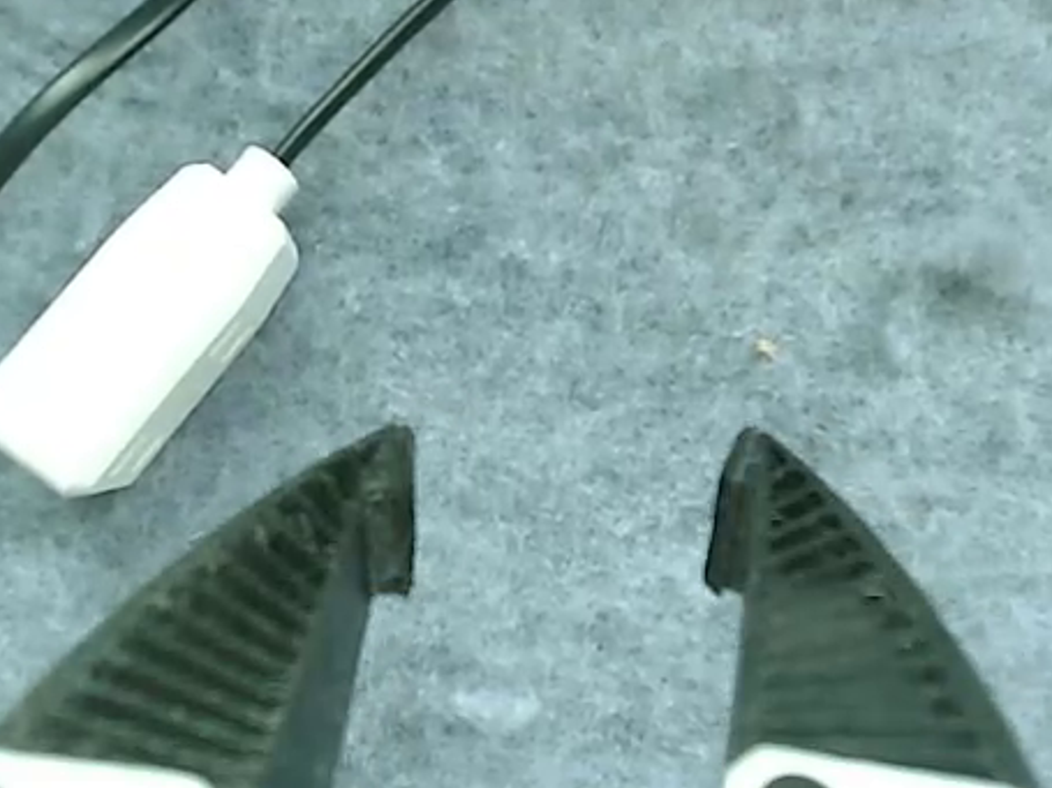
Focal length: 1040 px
How long is the white plug located at column 172, row 296, measured along its longest visible side? (Unit: mm) A rough figure will do. Reply in plain English. I'd guess 56 millimetres.
Please check if the white plug located at column 172, row 296's width goes beyond 40 millimetres. Write 1 for yes and 0 for no. 0
From this vantage point, how far off is the white plug located at column 172, row 296? (Unit: mm) A rough figure will do. Reply in plain English. 148 millimetres or so.
